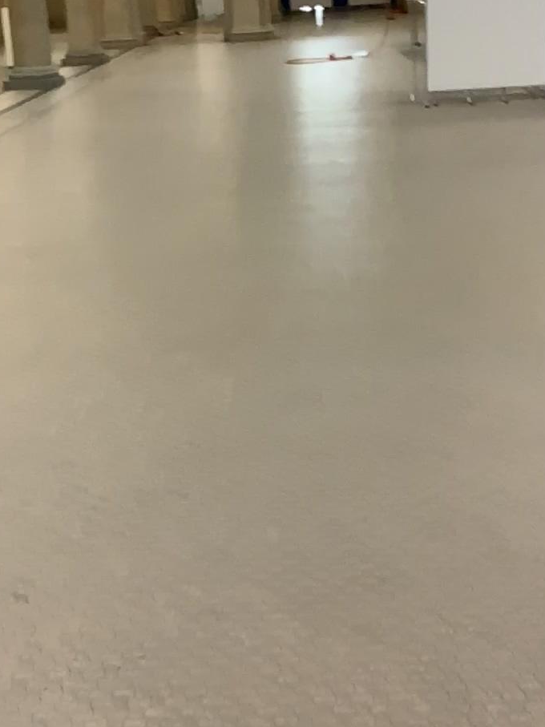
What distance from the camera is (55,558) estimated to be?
137 inches

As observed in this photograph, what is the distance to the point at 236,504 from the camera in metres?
3.76

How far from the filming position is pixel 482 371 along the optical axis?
473cm

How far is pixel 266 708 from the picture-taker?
274 centimetres

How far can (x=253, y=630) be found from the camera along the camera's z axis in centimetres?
306

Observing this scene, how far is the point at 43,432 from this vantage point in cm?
440

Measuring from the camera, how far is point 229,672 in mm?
2883

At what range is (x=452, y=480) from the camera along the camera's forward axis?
3.84m

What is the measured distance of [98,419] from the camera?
4.48 meters
